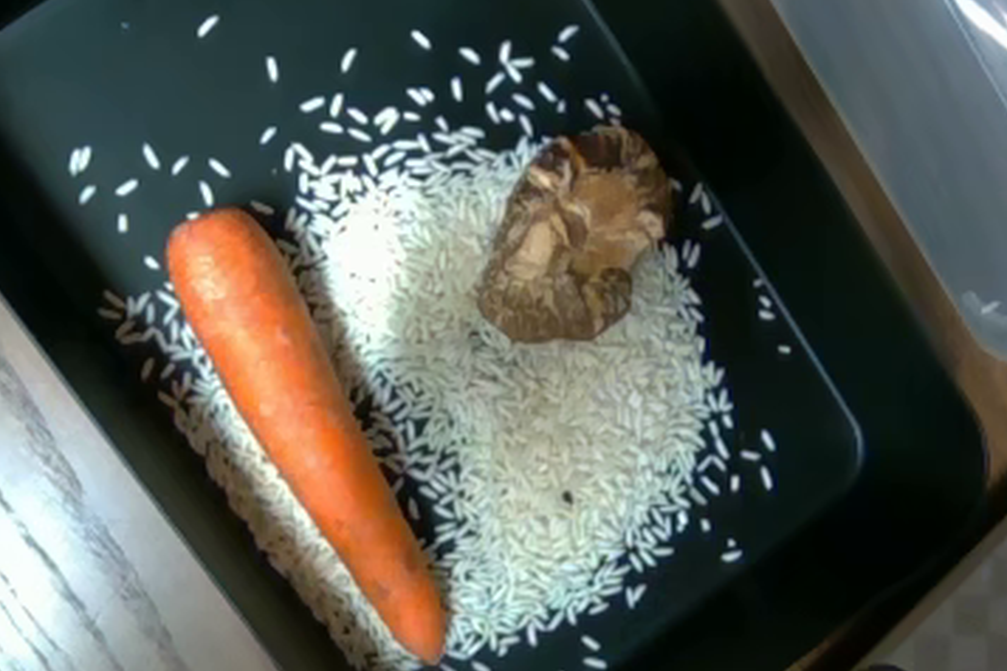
Which way should the camera turn, left or right, for the black tray @ <21, 52> to still be visible after whatever is at the centre of the current view has left the frame?
Answer:
left
Which direction, right or left, would you tug the carrot @ <229, 272> to get it nearer the middle of the image?
Answer:
right
